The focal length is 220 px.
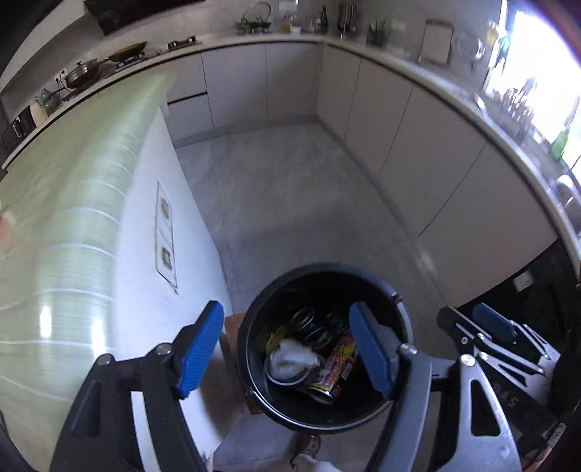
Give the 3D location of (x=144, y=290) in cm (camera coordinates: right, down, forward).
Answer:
(-16.3, 5.0, 21.9)

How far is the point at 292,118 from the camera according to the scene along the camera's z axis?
1.624 m

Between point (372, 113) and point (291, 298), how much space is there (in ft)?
3.862

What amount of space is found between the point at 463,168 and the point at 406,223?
512 mm

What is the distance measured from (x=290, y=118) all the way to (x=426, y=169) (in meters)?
1.232

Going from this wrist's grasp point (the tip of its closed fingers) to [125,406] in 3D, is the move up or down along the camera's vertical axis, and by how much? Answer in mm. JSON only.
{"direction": "down", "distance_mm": 20}

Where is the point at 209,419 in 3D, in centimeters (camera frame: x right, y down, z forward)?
(-11.1, 25.4, 24.4)

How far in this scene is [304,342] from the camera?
395 mm

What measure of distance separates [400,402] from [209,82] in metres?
1.696

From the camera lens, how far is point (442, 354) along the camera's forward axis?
80.3 centimetres

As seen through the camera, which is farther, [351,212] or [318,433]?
[351,212]

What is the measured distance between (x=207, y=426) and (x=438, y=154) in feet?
3.665

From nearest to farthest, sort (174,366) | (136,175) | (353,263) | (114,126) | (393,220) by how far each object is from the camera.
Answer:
1. (174,366)
2. (114,126)
3. (136,175)
4. (353,263)
5. (393,220)

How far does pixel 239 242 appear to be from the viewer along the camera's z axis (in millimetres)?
1103

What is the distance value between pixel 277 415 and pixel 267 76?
1758 mm

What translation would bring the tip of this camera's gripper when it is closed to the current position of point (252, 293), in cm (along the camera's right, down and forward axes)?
(-14.2, 16.9, 84.1)

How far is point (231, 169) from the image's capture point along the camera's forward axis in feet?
4.508

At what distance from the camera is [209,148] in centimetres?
149.9

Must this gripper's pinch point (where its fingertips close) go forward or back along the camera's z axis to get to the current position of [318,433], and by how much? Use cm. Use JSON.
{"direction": "forward", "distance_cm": 6.9}

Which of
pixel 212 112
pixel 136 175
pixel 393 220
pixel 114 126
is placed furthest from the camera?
pixel 212 112

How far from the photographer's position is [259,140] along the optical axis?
60.79 inches

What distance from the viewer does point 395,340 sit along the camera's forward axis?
7.8cm

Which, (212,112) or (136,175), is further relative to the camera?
(212,112)

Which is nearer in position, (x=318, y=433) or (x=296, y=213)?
(x=318, y=433)

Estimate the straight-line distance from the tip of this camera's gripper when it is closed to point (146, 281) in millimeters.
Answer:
195

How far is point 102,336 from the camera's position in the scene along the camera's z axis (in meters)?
0.094

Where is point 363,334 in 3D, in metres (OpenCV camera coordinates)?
(0.036, 0.039, 0.090)
